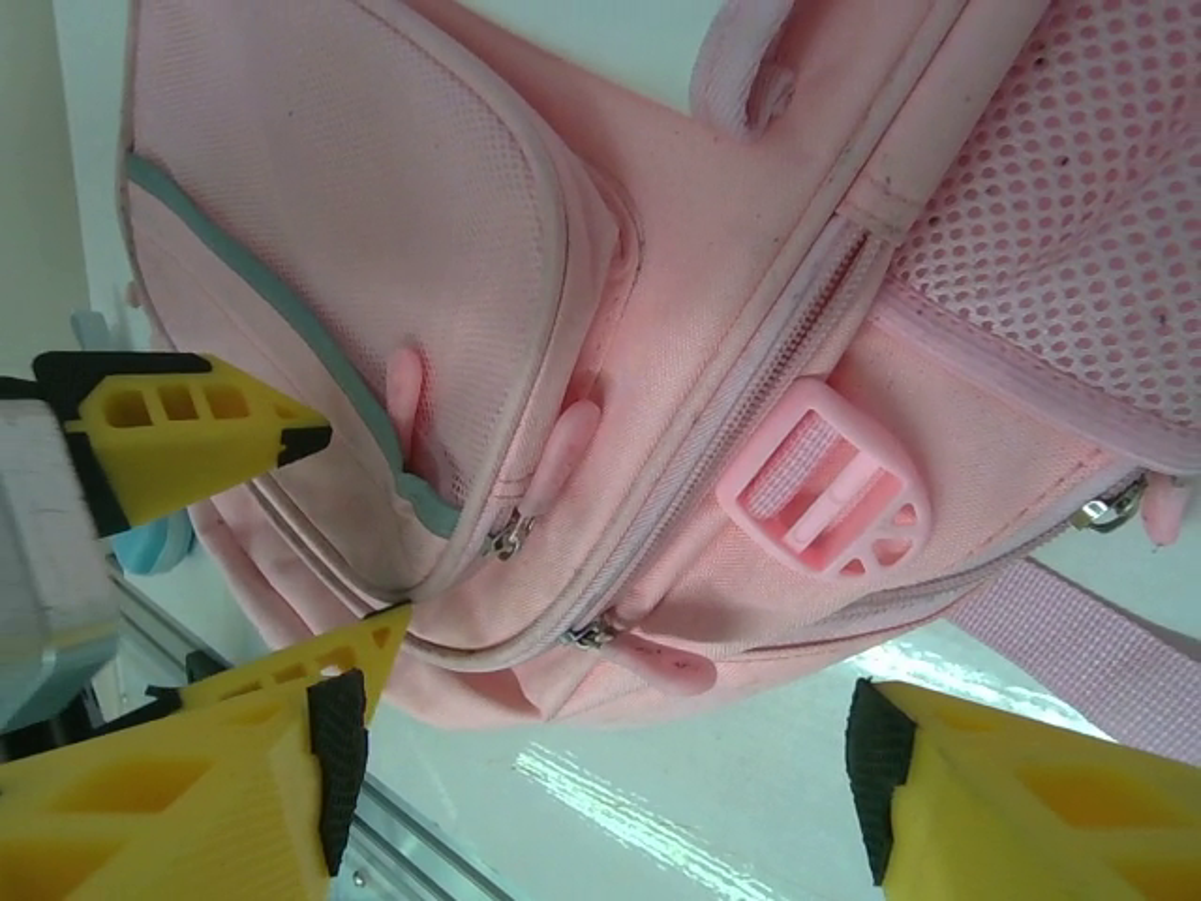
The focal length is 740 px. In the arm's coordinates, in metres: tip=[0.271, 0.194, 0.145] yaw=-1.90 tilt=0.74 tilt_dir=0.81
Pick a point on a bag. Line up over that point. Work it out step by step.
Bag: pixel (699, 398)
Going straight down, the gripper lands at: (839, 566)
Offset right in the picture ≈ -0.026 m
Offset up in the picture ≈ 0.033 m
Picture right, in the arm's axes = (cos(yaw), sin(yaw)) = (cos(-1.90), sin(-1.90)) = (-0.323, -0.946)
Picture up, in the arm's axes = (-sin(yaw), cos(yaw)) = (0.946, -0.323)
Move = offset right × picture right + offset up × picture up = -0.026 × (-0.323, -0.946) + 0.033 × (0.946, -0.323) = (0.040, 0.014) m
Target = tip + move = (0.271, 0.194) + (0.040, 0.014) = (0.311, 0.208) m
Distance to move = √(0.040² + 0.014²) = 0.042 m
Lined up before the move (within 0.02 m)? 0.042 ≥ 0.02, so no
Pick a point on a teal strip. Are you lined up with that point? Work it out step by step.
Teal strip: pixel (440, 517)
Going straight down, the gripper lands at: (839, 566)
Offset right in the picture ≈ -0.093 m
Offset up in the picture ≈ -0.001 m
Picture right, in the arm's axes = (cos(yaw), sin(yaw)) = (cos(-1.90), sin(-1.90)) = (-0.323, -0.946)
Picture up, in the arm's axes = (-sin(yaw), cos(yaw)) = (0.946, -0.323)
Move = offset right × picture right + offset up × picture up = -0.093 × (-0.323, -0.946) + (-0.001) × (0.946, -0.323) = (0.029, 0.088) m
Target = tip + move = (0.271, 0.194) + (0.029, 0.088) = (0.300, 0.282) m
Distance to move = √(0.029² + 0.088²) = 0.093 m
Lined up (within 0.02 m)? 0.093 ≥ 0.02, so no
